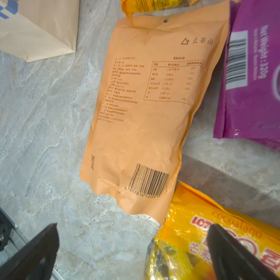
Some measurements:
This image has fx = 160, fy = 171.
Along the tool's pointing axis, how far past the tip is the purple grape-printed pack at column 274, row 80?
~3.0 inches
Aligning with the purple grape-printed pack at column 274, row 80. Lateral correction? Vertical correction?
4.4 inches right / 2.8 inches up
